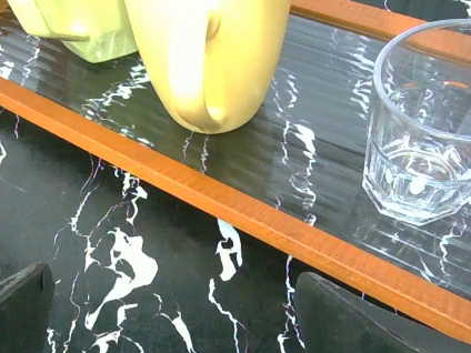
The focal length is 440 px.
**If the camera faces along -z, as in OpenGL, which would have the smaller z coordinate, the green mug at 62,6 or the yellow mug at 202,32?**
the green mug

**Which way, right or left in the camera view, would the yellow mug at 202,32 need to slide to close the horizontal gap with the green mug at 62,6?**
left

**From the camera's view, is it false that the green mug at 62,6 is to the right of the gripper?**
yes

